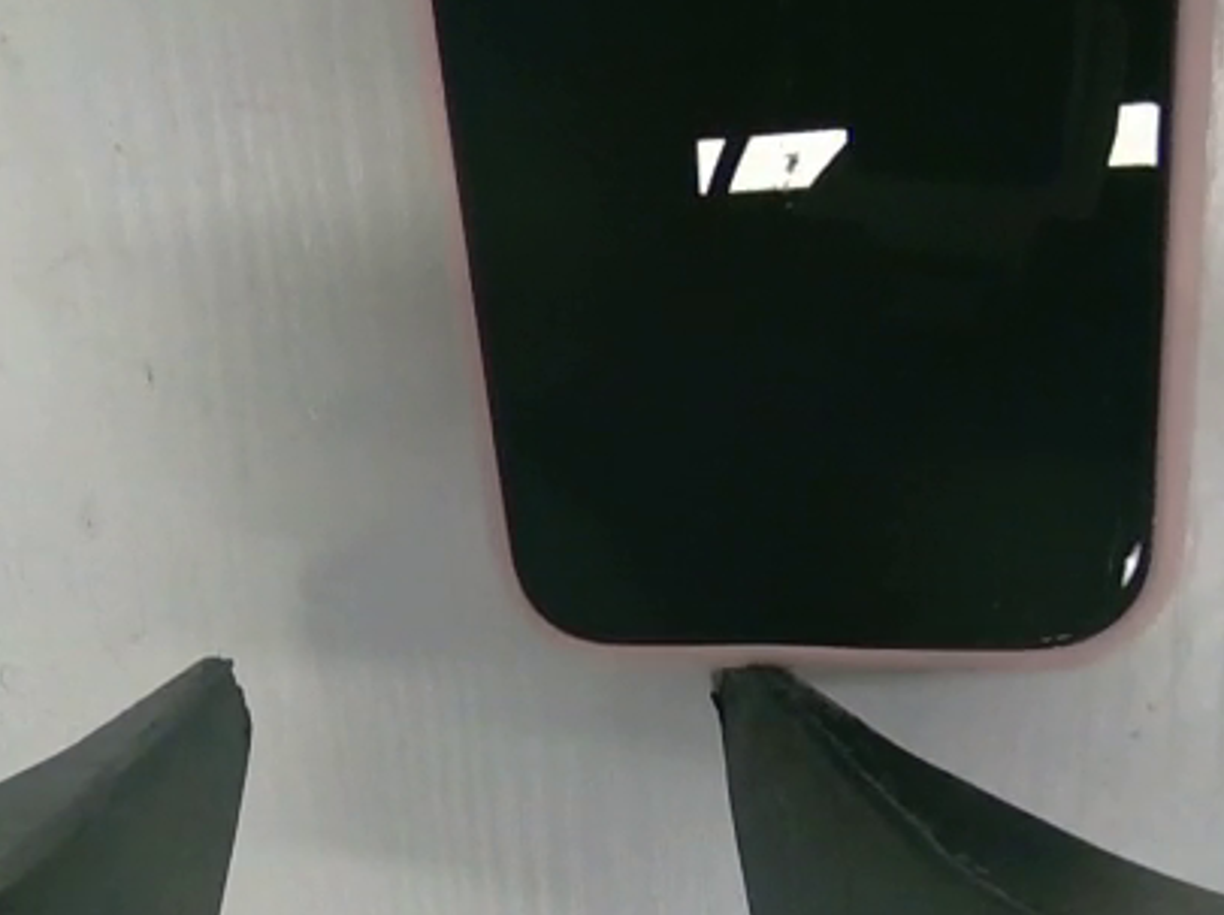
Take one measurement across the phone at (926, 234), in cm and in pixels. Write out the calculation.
Actual size ≈ 7.7 cm
Endpoints: (460, 234), (1198, 234)
Apparent size = 1198 - 460 = 738 px
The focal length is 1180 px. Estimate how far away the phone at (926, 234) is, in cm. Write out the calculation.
Depth = focal length * actual size / apparent size = 1180 * 7.7 / 738 = 12.3 cm
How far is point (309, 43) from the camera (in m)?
0.14
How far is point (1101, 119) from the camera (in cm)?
11.3
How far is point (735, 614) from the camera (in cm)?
14.2
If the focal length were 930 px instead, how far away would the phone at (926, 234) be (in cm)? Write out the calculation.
Depth = focal length * actual size / apparent size = 930 * 7.7 / 738 = 9.7 cm
